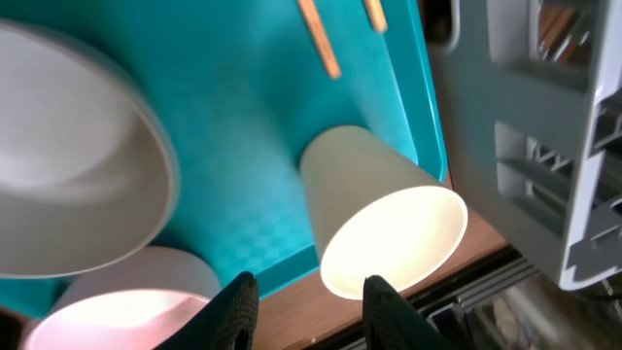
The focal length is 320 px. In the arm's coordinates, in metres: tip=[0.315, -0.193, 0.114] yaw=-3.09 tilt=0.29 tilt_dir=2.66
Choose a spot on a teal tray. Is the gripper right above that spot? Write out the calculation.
Teal tray: at (219, 57)
Where the gripper would land: (261, 122)
Error right in the image ≈ -0.019 m
Error up in the image ≈ 0.039 m
Image right, in the arm's axes = (cos(yaw), sin(yaw)) = (cos(-3.09), sin(-3.09)) = (-0.999, -0.052)
Image up, in the arm's axes = (-sin(yaw), cos(yaw)) = (0.052, -0.999)
Move = error right * image right + error up * image up = -0.019 * (-0.999, -0.052) + 0.039 * (0.052, -0.999) = (0.021, -0.038) m
Goal = tip + move = (0.315, -0.193) + (0.021, -0.038) = (0.336, -0.231) m
Length of the move = sqrt(0.021^2 + (-0.038)^2) = 0.043 m
Lined up (within 0.02 m)? 0.043 >= 0.02, so no
